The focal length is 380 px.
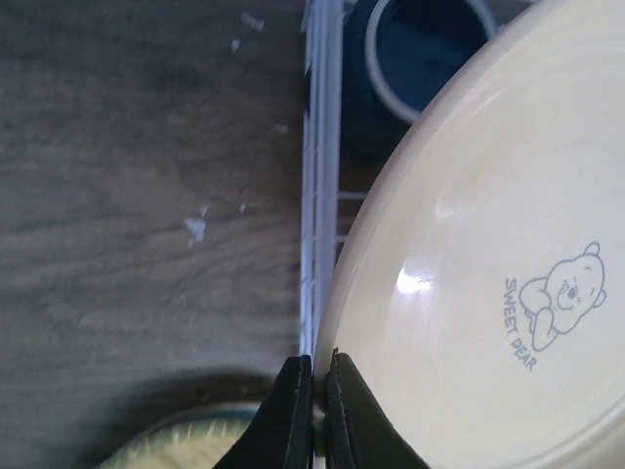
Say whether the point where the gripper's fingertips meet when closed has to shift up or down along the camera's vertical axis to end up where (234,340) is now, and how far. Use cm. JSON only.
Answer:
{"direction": "down", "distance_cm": 3.5}

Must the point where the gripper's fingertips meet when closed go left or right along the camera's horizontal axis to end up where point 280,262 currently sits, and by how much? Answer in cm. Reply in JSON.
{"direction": "left", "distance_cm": 2.5}

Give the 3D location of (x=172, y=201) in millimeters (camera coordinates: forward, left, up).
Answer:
(241, 91, 23)

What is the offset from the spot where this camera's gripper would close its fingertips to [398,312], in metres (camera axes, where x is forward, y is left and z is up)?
(0.015, -0.023, 0.013)

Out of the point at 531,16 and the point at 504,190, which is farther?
the point at 504,190

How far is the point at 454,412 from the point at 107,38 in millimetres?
264

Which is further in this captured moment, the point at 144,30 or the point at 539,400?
the point at 144,30

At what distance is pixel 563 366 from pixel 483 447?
4.4cm

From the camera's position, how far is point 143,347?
9.49 inches

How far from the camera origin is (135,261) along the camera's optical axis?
237mm

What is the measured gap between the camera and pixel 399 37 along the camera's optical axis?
0.17m

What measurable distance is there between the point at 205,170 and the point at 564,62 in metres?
0.20

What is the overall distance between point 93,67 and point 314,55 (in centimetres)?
13.1

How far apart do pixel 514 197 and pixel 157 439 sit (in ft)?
0.72

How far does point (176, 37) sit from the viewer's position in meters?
0.24

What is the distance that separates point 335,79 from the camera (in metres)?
0.15

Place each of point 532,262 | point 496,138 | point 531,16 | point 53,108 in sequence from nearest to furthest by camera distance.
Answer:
point 531,16 < point 496,138 < point 532,262 < point 53,108

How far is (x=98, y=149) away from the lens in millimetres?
227

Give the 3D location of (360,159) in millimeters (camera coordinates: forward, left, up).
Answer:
(264, -31, 54)

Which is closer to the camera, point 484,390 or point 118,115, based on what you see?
point 484,390

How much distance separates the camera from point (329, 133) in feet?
0.49

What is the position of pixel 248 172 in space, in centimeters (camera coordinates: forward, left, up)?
(25.4, 4.5, 4.3)

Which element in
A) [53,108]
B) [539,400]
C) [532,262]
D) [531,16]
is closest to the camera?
[531,16]

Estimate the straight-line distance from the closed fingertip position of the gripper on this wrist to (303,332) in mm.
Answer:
180

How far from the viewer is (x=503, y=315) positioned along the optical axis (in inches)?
4.96

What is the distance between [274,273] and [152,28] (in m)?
0.17

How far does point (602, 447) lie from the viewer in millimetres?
163
